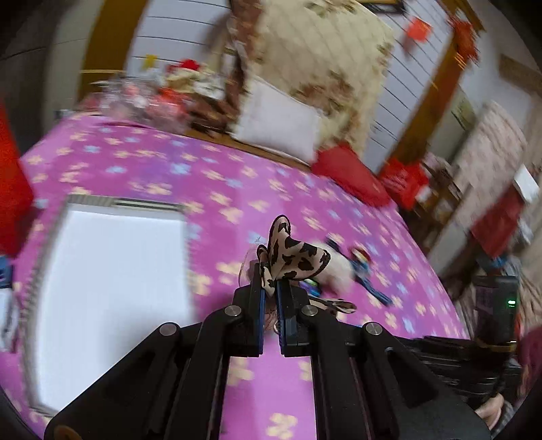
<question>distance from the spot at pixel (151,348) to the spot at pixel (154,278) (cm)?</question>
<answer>23.4 centimetres</answer>
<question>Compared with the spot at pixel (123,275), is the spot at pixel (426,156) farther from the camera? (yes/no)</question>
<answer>yes</answer>
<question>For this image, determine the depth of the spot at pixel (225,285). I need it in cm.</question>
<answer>29.5 centimetres</answer>
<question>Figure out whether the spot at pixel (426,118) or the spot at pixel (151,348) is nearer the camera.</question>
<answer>the spot at pixel (151,348)</answer>
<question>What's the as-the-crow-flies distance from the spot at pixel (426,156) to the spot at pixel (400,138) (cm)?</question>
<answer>25.3 centimetres</answer>
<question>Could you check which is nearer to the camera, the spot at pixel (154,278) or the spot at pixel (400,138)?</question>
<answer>the spot at pixel (154,278)</answer>
